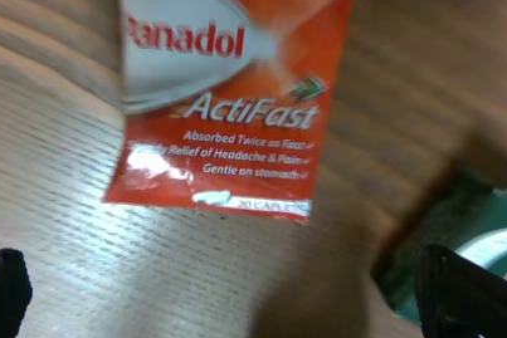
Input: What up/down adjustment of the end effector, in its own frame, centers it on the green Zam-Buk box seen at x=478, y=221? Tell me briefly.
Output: It's 2.8 cm down.
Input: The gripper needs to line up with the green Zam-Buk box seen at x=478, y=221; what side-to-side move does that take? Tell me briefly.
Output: Around 10.1 cm to the right.
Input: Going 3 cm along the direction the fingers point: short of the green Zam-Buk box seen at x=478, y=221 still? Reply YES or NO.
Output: YES.
